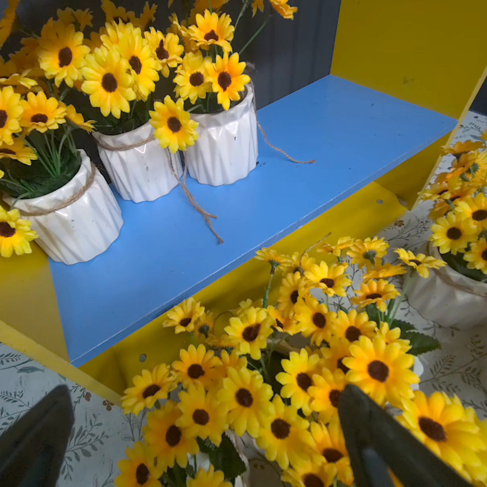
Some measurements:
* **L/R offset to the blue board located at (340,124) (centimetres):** 18.3 to the right
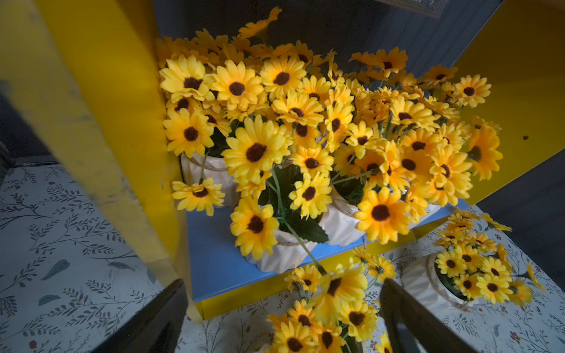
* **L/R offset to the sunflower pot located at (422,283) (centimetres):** 25.7 to the right
